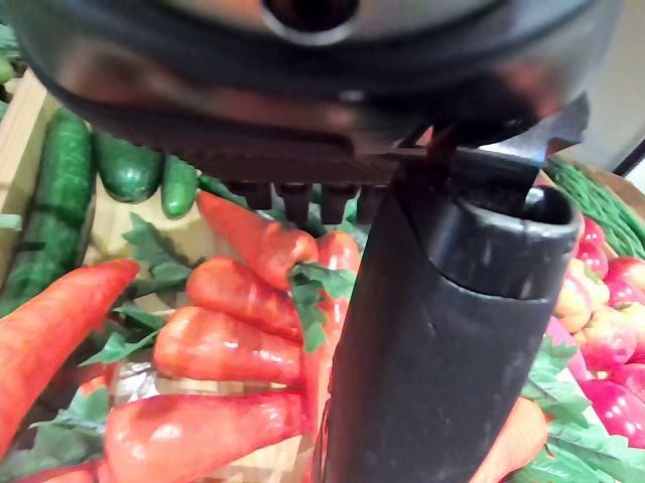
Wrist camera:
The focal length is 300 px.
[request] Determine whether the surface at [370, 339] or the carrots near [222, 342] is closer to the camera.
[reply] The surface at [370, 339]
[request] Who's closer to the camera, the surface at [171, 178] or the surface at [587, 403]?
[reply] The surface at [587, 403]
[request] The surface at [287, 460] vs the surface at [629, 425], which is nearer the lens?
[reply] The surface at [287, 460]
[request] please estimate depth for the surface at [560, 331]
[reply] 29.9cm
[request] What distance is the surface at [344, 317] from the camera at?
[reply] 18.7cm
